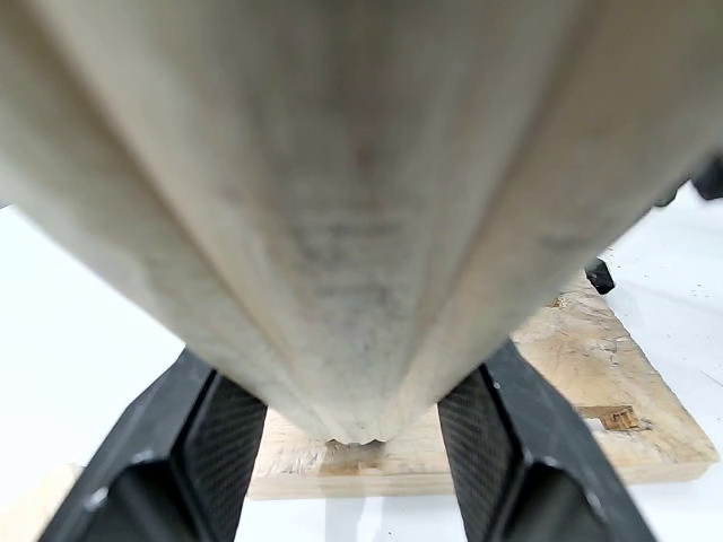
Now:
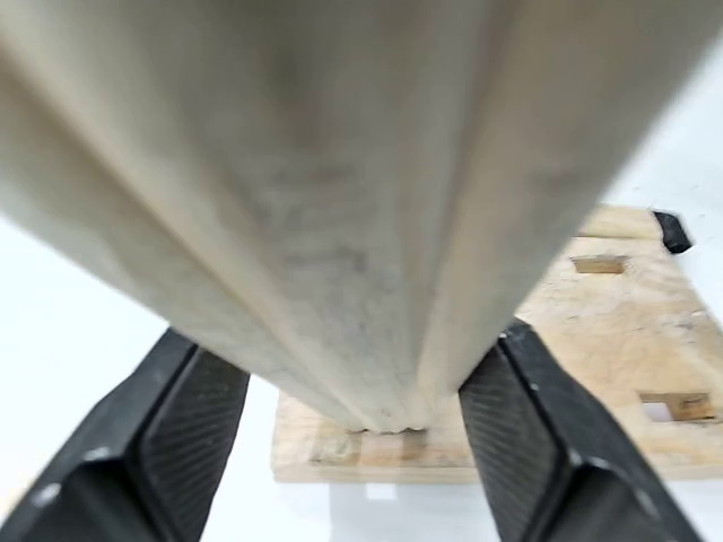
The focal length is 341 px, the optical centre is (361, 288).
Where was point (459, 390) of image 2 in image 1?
on the gripper
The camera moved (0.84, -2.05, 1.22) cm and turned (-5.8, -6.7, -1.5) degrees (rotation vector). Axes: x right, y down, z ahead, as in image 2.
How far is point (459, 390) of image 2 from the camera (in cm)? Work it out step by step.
Same point in image 1: it moves with the camera, so can't triangulate
Depth ≈ 8.3 cm
